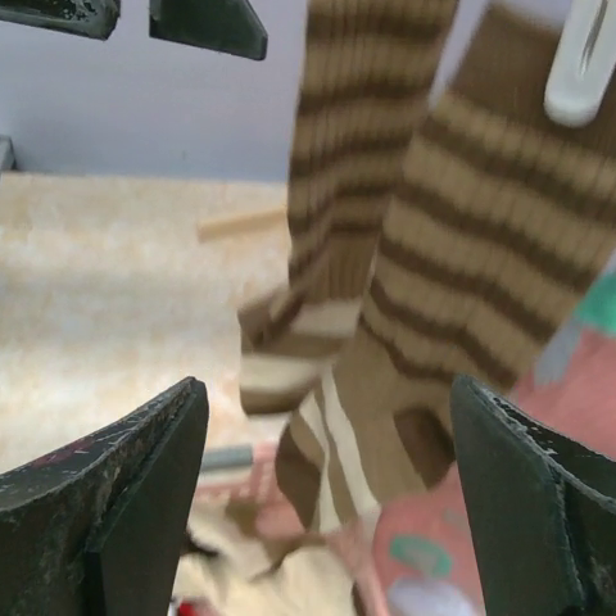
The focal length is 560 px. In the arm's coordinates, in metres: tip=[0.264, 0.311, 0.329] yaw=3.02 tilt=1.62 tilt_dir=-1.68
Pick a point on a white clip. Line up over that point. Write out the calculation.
White clip: pixel (584, 64)
Where the gripper would land: below the image
Offset right in the image ~ 0.054 m
Offset up in the image ~ 0.065 m
Image right, in the arm's axes = (cos(yaw), sin(yaw)) = (cos(3.02), sin(3.02)) = (-0.993, 0.121)
Image up, in the arm's axes = (-sin(yaw), cos(yaw)) = (-0.121, -0.993)
Move = offset right * image right + offset up * image up = 0.054 * (-0.993, 0.121) + 0.065 * (-0.121, -0.993) = (-0.061, -0.058) m
Target = tip + move = (0.264, 0.311) + (-0.061, -0.058) = (0.203, 0.253) m
Distance to move = sqrt((-0.061)**2 + (-0.058)**2) = 0.084 m
Lined up to begin with (within 0.02 m)? 0.084 >= 0.02, so no
